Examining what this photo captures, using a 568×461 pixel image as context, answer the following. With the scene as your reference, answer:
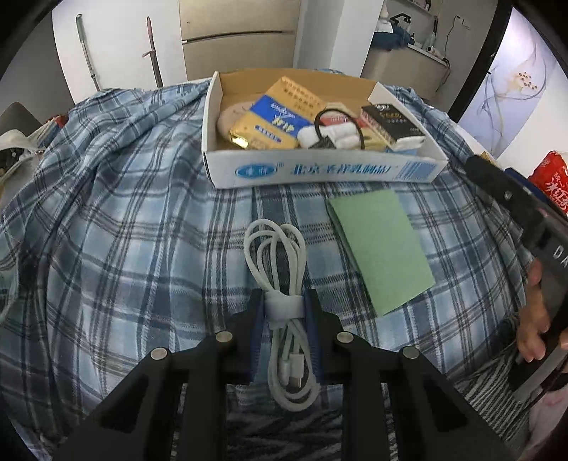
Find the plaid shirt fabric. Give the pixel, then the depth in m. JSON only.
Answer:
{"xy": [124, 220], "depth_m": 0.148}

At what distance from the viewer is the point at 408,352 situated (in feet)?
0.205

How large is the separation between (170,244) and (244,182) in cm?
7.4

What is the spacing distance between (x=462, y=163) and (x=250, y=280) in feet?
1.006

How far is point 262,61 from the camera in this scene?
0.773 meters

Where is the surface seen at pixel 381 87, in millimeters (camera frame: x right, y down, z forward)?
(145, -228, 244)

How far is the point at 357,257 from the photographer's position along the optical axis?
14.8cm

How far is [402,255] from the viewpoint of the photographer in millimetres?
152

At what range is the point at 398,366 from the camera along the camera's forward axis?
0.197 ft

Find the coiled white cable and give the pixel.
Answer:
[279, 280]

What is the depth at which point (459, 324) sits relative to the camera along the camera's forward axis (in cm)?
13.4

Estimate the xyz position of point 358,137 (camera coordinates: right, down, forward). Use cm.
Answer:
(6.4, -8.8, 16.6)

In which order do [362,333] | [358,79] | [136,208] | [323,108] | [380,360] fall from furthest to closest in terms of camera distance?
1. [358,79]
2. [323,108]
3. [136,208]
4. [362,333]
5. [380,360]

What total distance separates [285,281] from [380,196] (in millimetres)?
106

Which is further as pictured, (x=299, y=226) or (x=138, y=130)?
(x=138, y=130)

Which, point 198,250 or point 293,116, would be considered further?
point 293,116

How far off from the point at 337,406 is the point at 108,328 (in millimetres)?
164

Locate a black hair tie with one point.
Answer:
[339,128]

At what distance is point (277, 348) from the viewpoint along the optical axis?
0.371 ft

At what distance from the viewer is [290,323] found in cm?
11.1
